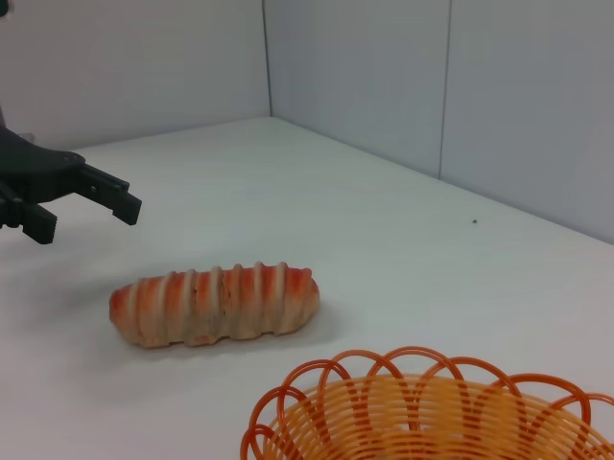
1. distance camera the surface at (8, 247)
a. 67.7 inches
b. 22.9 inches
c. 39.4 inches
b.
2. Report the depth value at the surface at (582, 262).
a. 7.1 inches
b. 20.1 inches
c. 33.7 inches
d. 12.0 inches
b.
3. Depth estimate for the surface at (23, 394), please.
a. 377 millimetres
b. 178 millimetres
a.
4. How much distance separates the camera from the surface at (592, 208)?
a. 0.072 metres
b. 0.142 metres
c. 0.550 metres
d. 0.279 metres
c.
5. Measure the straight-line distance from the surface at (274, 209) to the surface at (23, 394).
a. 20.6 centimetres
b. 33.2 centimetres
b.
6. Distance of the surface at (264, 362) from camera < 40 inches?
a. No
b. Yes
b.
